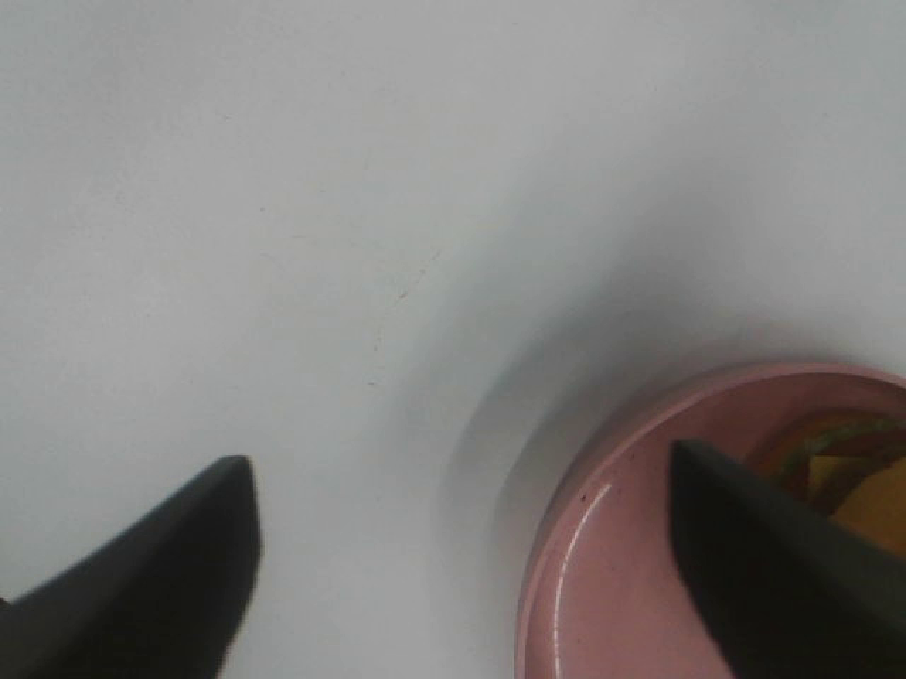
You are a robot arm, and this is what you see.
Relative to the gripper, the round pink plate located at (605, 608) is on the right.
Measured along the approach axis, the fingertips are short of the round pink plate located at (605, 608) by 11 centimeters.
